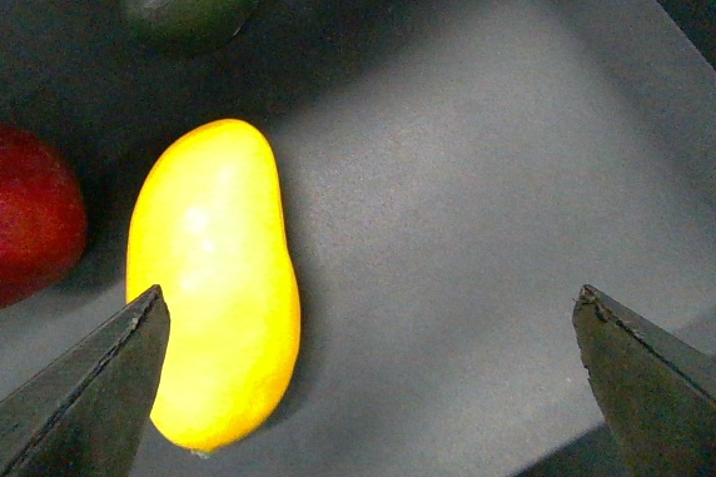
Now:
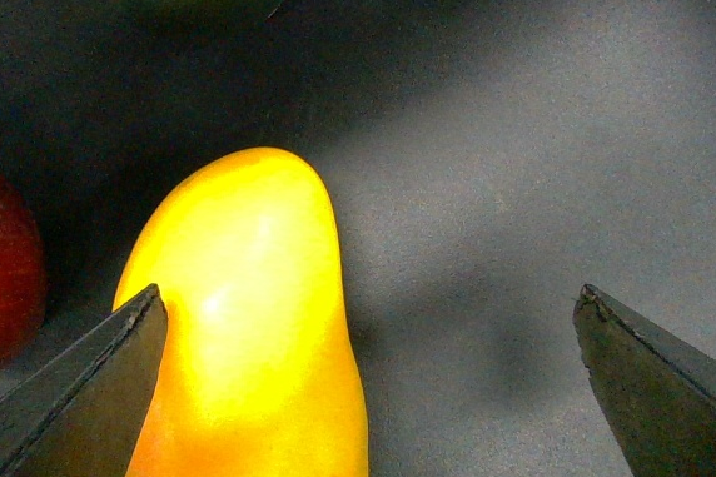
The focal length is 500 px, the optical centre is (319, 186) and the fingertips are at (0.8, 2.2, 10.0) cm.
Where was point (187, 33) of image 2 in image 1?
[177, 48]
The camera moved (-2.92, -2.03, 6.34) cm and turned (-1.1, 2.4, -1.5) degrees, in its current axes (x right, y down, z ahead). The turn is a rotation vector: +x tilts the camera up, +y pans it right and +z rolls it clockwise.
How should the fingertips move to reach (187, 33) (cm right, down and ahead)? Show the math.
Match in image 1: (177, 48)
Lens distortion: small
With the camera's turn undone = (177, 48) rotated by (1.1, -2.4, 1.5) degrees = (157, 32)
Shift in x = 157 - 187 = -30 px
Pixels from centre = 157 - 319 = -162 px
Depth = (focal length * move right - pixels from centre * move ahead) / shift = (500 * (-2.92) - (-162) * 6.34) / (-30) = (-1460 - (-1027.08)) / (-30) = -432.92 / (-30) = 14.4 cm
Right of the camera = (x - centre x) * depth / focal length = (187 - 319) * 14.4 / 500 = -3.8 cm
Down from the camera = (y - centre y) * depth / focal length = (33 - 186) * 14.4 / 500 = -4.4 cm
From the fingertips = (right, down, depth) - fingertips = (-3.8, -4.4, 14.4) - (0.8, 2.2, 10.0) = (-4.6, -6.6, 4.4) cm
Between the fingers? no
